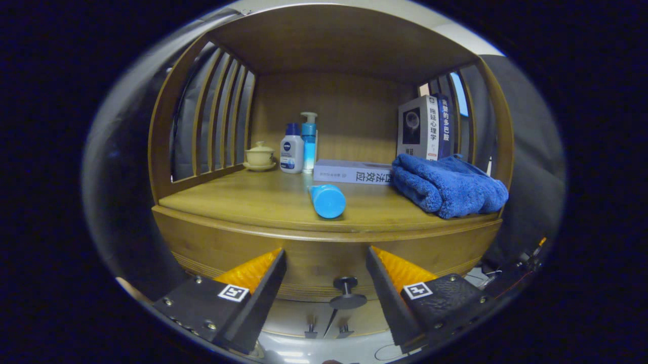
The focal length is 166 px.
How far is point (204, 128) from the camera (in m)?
0.24
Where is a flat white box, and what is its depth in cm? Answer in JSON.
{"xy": [353, 172], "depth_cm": 32.0}
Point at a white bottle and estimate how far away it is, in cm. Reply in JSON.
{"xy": [292, 150], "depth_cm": 37.2}
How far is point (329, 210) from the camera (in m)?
0.16
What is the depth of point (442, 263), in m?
0.16
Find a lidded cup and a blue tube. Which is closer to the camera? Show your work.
Lidded cup: pixel (259, 155), depth ≈ 37.8 cm
Blue tube: pixel (327, 200), depth ≈ 15.4 cm
Comparison: 15.4 < 37.8
Closer: blue tube
